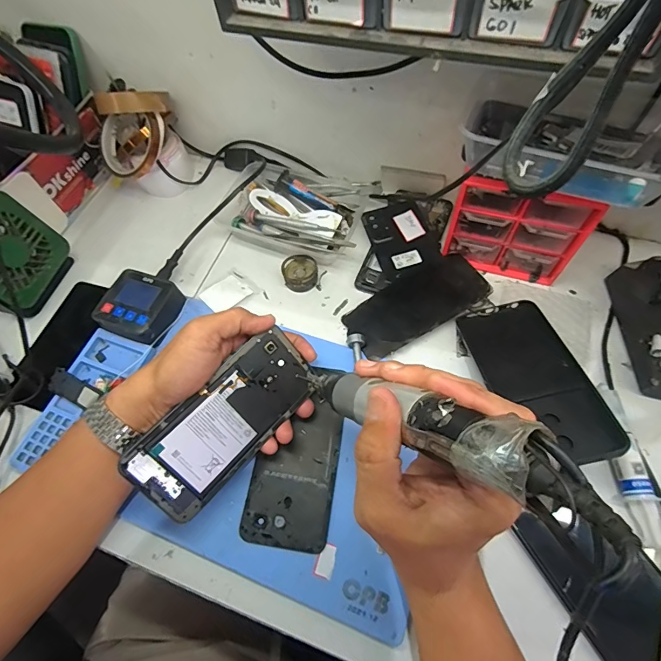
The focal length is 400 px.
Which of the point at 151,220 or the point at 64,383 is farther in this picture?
the point at 151,220

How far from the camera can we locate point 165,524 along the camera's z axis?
1.139 feet

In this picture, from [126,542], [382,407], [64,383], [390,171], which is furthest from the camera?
[390,171]

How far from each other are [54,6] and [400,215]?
522 mm

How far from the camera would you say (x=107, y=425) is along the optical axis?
1.001 feet

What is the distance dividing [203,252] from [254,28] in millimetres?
254

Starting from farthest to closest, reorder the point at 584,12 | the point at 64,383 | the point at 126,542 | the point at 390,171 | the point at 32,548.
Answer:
the point at 390,171, the point at 64,383, the point at 126,542, the point at 32,548, the point at 584,12

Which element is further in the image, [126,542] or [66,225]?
[66,225]

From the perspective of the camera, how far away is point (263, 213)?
19.62 inches

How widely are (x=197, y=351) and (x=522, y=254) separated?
0.339 metres

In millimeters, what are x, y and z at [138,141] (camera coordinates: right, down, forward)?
(-234, -230, 487)

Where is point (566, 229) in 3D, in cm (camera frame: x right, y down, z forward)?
(22.4, -9.5, 37.9)

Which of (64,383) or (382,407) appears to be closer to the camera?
(382,407)

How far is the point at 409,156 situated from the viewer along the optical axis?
0.489 m

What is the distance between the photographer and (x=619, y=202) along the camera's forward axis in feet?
1.052

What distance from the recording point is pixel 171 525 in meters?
0.347

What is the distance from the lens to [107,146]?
1.636 ft

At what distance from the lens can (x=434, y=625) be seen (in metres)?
0.232

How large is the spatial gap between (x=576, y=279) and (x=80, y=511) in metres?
0.523

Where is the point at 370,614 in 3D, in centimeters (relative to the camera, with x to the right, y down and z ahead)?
(3.1, 22.0, 30.9)

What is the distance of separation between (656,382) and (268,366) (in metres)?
0.350

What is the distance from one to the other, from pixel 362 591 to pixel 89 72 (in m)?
0.661

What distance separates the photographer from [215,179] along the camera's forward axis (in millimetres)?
548
